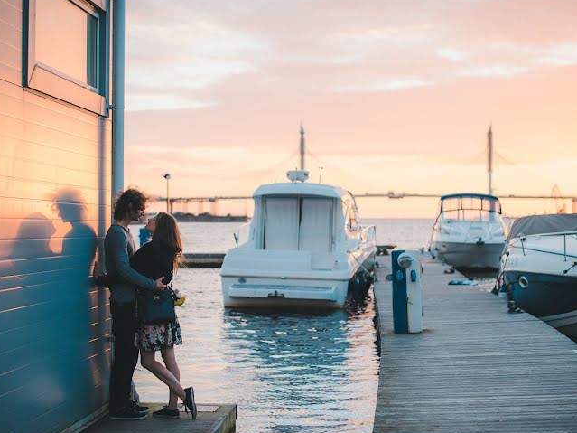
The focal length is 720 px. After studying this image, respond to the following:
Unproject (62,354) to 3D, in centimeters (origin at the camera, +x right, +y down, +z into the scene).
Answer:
(-169, 103, 534)

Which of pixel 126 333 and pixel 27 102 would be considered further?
pixel 126 333

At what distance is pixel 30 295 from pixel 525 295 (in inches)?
443

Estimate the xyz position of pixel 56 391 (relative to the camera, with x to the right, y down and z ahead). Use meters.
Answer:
(-1.70, 1.28, 5.22)

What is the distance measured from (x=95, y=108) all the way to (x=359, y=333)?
9.94 metres

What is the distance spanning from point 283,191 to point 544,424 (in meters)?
12.9

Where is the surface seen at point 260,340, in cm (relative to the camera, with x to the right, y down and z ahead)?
(-54, 238, 1372)

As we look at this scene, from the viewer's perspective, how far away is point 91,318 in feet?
19.2

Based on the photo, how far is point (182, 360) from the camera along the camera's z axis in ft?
39.0

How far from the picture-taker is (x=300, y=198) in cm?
1960

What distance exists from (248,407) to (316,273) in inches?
316

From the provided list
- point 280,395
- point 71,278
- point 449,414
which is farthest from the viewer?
point 280,395

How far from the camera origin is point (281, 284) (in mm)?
16456

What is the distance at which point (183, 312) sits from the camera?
18105 millimetres

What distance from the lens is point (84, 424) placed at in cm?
570

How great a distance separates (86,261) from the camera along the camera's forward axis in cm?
575

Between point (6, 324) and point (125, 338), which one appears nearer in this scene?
point (6, 324)

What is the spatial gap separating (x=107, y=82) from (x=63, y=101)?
0.84 metres

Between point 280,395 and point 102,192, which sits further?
point 280,395

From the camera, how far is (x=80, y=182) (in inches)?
225

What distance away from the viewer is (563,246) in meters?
13.8

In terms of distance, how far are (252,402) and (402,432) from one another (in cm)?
328

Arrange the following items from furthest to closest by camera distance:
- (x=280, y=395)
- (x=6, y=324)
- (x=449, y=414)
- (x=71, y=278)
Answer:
1. (x=280, y=395)
2. (x=449, y=414)
3. (x=71, y=278)
4. (x=6, y=324)
